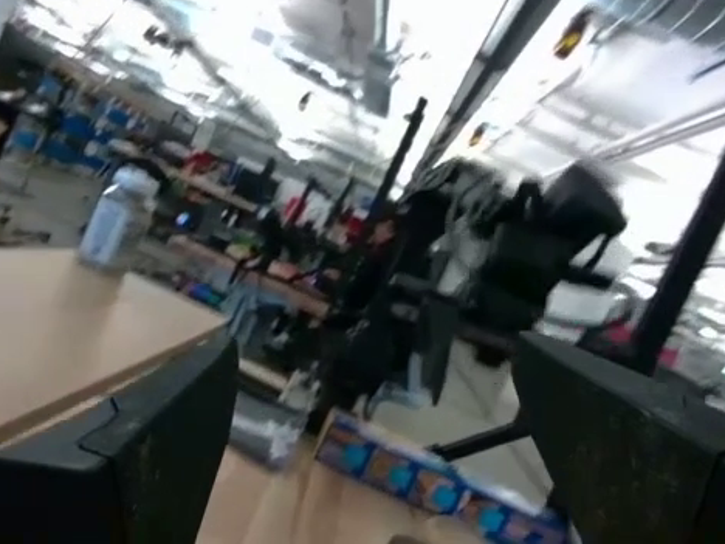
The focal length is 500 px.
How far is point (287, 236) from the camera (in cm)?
266.1
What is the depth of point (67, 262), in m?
0.520
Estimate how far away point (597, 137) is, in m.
4.052
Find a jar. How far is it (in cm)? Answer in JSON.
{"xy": [120, 225], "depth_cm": 52.2}
